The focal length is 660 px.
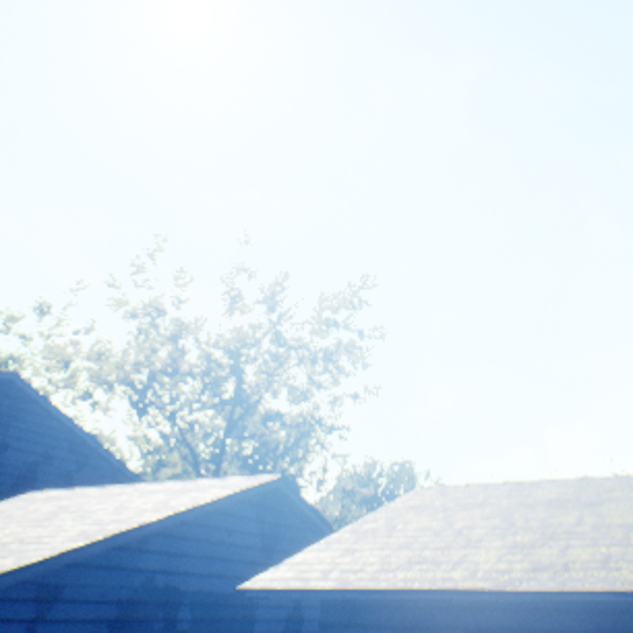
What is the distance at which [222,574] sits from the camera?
14360 mm

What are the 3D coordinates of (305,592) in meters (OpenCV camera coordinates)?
(-0.03, 3.72, 10.00)

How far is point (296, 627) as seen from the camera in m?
16.3

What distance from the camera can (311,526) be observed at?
1701cm

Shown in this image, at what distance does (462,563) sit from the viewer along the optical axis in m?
9.73

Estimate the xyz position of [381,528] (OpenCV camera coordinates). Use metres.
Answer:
(1.31, 3.72, 12.65)

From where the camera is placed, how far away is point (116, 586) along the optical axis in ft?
39.9

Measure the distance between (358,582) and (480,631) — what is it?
1842 mm

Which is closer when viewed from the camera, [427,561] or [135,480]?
[427,561]

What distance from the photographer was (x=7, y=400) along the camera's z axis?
875 inches

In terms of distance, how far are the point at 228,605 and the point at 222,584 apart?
0.44 meters

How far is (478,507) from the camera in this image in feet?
42.8

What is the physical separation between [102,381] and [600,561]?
35.9m

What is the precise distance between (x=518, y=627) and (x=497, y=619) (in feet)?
0.98

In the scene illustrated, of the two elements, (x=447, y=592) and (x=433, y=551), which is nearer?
(x=447, y=592)

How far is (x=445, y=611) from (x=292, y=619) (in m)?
6.96

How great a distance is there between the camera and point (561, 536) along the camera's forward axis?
10.2 metres

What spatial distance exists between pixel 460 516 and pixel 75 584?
6.39 meters

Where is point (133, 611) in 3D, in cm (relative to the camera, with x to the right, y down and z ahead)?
(-286, 473, 1242)

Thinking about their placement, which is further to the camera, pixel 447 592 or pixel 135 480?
pixel 135 480

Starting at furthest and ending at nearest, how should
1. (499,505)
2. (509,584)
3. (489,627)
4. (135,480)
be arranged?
(135,480), (499,505), (489,627), (509,584)

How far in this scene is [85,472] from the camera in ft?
80.2

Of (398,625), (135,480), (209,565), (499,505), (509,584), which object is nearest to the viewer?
(509,584)
